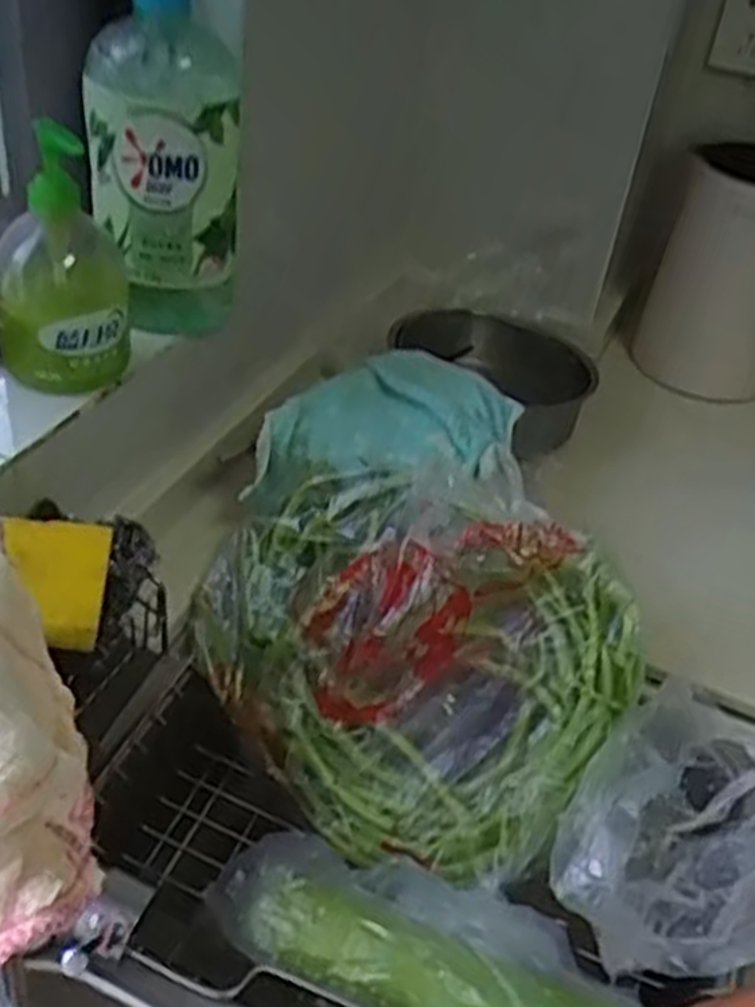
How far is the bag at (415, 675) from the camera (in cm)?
68.0
